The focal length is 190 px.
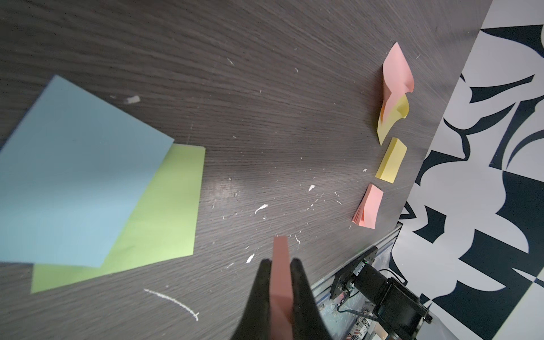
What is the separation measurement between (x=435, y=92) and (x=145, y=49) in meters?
0.538

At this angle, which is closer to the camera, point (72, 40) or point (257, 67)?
point (72, 40)

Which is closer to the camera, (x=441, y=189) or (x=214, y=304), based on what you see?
(x=214, y=304)

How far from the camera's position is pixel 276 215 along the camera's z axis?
0.212 meters

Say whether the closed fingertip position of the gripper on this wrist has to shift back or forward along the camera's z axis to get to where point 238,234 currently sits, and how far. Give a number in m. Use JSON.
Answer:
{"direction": "forward", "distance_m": 0.090}

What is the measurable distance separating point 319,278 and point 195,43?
1.282 feet

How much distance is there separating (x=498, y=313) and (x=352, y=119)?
0.716 meters

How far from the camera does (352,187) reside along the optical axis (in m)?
0.318

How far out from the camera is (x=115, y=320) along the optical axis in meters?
0.136

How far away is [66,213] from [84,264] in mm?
28

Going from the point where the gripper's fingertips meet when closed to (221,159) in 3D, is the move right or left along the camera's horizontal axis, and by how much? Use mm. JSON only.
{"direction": "left", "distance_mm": 42}

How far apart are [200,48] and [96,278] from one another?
0.486 ft

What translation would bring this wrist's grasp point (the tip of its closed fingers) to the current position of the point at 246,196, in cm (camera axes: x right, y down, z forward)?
(-2.8, -2.2, 8.0)

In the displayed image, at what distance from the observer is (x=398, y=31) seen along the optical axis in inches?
9.59

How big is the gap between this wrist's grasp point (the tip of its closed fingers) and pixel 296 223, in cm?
15.1

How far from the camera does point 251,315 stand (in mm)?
62

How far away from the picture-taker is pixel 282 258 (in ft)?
0.295

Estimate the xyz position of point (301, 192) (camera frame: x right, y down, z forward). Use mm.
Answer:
(29, 32, 227)

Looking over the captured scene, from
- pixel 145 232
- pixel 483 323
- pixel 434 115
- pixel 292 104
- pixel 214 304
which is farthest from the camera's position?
pixel 483 323

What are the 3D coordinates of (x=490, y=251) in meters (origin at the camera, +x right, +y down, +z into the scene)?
(0.587, 0.228, 0.523)

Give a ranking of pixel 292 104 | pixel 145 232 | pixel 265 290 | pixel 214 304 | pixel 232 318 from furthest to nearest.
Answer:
pixel 232 318 → pixel 214 304 → pixel 292 104 → pixel 145 232 → pixel 265 290

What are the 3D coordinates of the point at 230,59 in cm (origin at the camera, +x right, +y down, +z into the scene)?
(-3.1, -6.4, 12.4)

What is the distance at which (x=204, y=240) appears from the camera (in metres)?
0.162

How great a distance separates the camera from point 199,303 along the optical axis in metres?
0.183

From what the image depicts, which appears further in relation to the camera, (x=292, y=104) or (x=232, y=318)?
(x=232, y=318)

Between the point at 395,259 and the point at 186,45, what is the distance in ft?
2.850

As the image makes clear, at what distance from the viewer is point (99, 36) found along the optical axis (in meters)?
0.086
